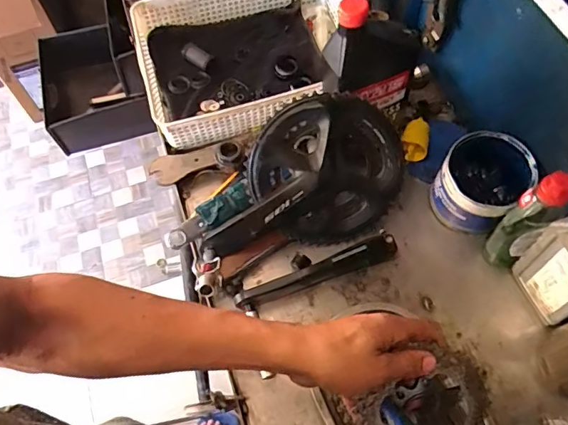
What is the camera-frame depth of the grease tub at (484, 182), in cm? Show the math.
Opposite edges: (519, 140), (439, 221)
Actual size parallel to the image plane ≈ 14.5 cm
Size in the image = √((519 − 439)² + (221 − 140)²) = 114 px
Focal length ≈ 470 px
Distance = focal length × actual size ÷ size in the image = 470 × 14.5 ÷ 114 = 59.8 cm
